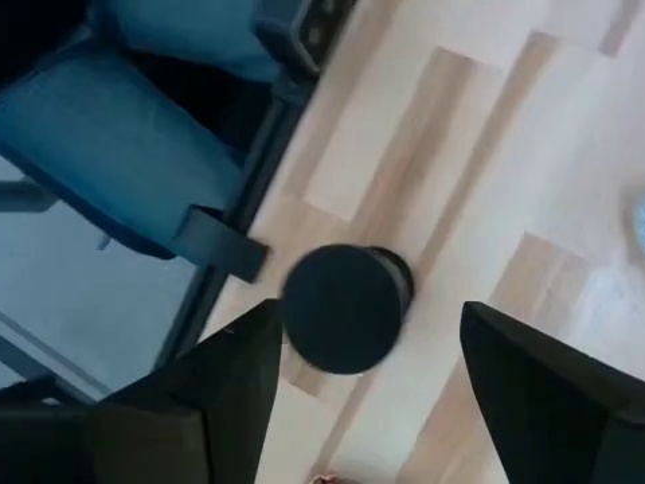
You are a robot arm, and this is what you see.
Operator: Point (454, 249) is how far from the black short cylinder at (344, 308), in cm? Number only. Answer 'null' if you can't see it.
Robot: 11.1
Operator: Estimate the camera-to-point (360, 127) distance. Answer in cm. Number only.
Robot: 25.1
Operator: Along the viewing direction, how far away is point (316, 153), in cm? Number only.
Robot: 25.7
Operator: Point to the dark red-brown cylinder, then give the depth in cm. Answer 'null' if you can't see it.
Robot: null
